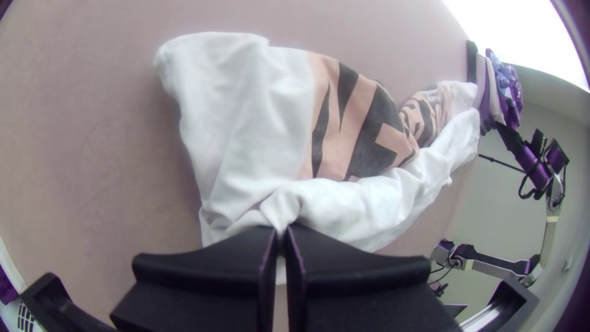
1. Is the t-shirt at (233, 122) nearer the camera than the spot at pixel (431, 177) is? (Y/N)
Y.
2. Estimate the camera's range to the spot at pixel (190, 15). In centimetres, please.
10.6 centimetres.
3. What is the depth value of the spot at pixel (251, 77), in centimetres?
10.5 centimetres.
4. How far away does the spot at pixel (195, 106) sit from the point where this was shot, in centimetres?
9.9 centimetres.
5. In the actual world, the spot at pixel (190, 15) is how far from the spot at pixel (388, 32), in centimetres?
20.9 centimetres.
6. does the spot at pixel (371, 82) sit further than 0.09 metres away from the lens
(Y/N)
Y.
